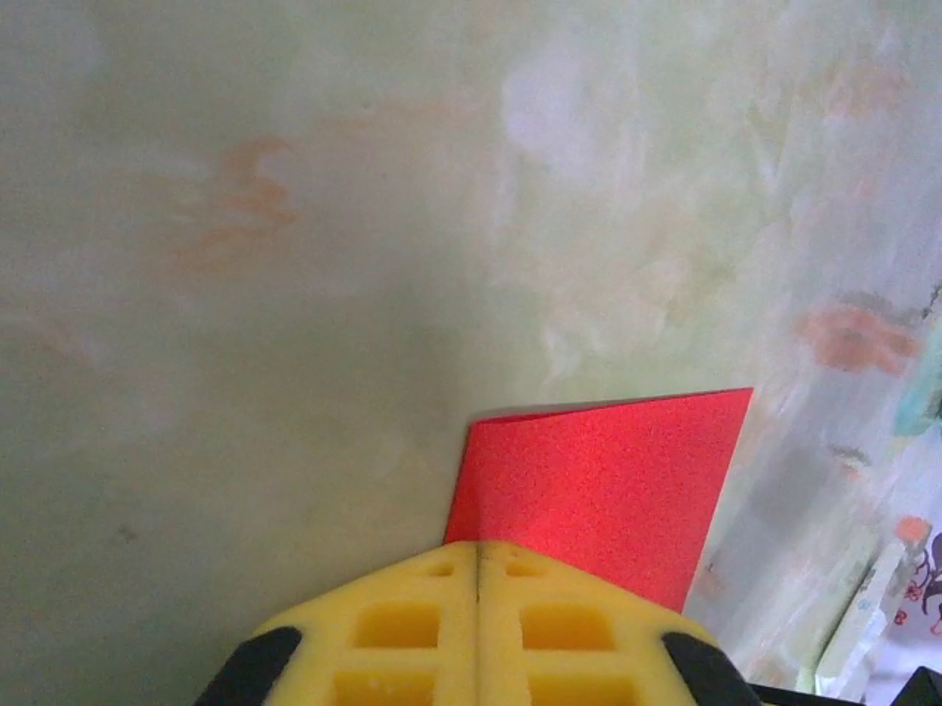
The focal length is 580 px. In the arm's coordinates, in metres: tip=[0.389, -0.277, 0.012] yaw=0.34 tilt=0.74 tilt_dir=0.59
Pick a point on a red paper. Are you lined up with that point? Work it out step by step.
Red paper: pixel (607, 489)
Going straight down, the gripper lands at: (477, 533)
Offset right in the image ≈ 0.033 m
Offset up in the image ≈ -0.004 m
Image right, in the arm's axes = (cos(yaw), sin(yaw)) = (cos(0.34), sin(0.34)) = (0.943, 0.333)
Image up, in the arm's axes = (-sin(yaw), cos(yaw)) = (-0.333, 0.943)
Move = offset right × image right + offset up × image up = 0.033 × (0.943, 0.333) + (-0.004) × (-0.333, 0.943) = (0.032, 0.007) m
Target = tip + move = (0.389, -0.277) + (0.032, 0.007) = (0.421, -0.270) m
Length of the move = √(0.032² + 0.007²) = 0.033 m
Lined up (within 0.02 m)? 0.033 ≥ 0.02, so no
